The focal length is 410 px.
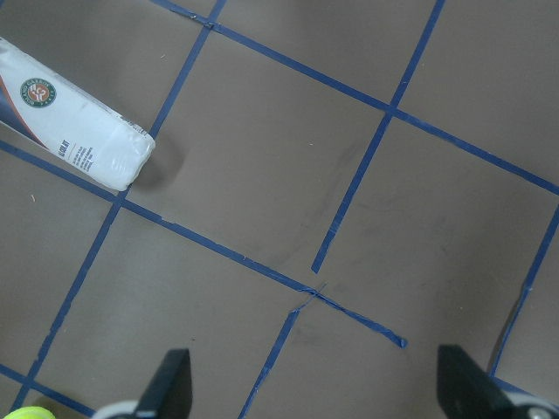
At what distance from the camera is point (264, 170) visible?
1.596 feet

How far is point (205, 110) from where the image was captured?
48.8cm

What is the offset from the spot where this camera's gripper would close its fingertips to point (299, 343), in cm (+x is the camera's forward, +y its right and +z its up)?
(32.0, 1.0, -9.9)

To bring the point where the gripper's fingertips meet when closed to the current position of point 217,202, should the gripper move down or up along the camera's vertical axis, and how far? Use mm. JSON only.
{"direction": "up", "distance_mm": 68}

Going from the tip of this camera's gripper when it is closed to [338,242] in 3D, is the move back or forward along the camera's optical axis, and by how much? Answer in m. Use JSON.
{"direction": "forward", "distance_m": 0.325}

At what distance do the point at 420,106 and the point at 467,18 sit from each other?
4.91 inches

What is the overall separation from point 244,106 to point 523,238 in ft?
1.22

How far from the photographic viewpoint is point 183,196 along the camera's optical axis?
484 millimetres

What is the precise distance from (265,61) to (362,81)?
0.12 m

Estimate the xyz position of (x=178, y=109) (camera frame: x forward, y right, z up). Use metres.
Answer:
(0.488, -0.123, 0.122)

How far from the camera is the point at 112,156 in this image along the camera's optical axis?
40.9cm

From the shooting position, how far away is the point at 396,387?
0.48m

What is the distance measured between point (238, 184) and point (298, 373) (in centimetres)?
23.4

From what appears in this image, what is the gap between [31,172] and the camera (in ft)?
1.58

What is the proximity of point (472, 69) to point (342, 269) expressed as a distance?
0.29 m

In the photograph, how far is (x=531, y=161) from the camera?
19.35 inches

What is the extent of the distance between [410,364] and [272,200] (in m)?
0.26

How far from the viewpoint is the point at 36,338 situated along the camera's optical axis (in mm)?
475

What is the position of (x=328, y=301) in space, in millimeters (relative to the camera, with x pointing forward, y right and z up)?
(482, 57, -108)

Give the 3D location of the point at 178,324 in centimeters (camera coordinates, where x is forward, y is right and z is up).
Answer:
(47.8, -12.0, -13.4)

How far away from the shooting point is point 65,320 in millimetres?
476

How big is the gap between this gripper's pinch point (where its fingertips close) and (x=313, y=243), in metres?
0.33
